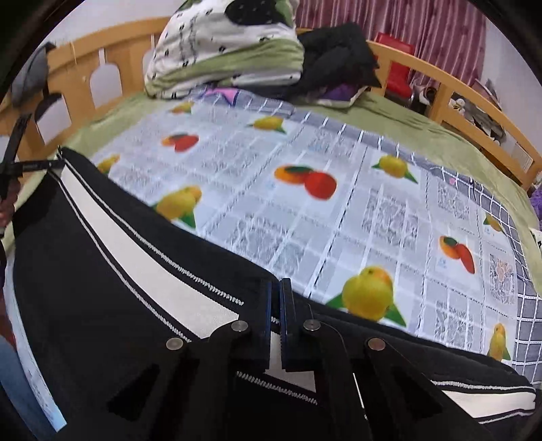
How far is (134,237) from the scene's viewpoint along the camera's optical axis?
16.8cm

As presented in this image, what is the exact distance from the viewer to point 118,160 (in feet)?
0.99

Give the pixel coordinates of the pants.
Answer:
[101, 271]

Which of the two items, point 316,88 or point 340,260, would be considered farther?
point 316,88

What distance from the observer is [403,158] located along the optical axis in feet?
1.09

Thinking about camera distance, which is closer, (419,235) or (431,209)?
(419,235)

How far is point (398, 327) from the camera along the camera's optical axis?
0.16m

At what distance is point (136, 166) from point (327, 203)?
0.32 m

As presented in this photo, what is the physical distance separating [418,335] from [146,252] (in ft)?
0.88

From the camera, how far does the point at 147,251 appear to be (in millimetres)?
159

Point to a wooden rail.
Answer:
(457, 98)

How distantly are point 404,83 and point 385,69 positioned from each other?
35.40 inches

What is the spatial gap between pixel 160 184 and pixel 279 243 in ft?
0.64

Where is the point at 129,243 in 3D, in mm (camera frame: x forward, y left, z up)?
(164, 139, -11)

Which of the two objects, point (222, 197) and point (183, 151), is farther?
point (183, 151)

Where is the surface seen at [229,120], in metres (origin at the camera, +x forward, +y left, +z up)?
(0.376, 0.093, 0.224)

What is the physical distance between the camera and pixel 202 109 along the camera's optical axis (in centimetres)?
41.7

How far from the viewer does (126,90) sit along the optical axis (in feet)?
1.78

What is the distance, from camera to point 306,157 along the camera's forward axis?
0.982ft
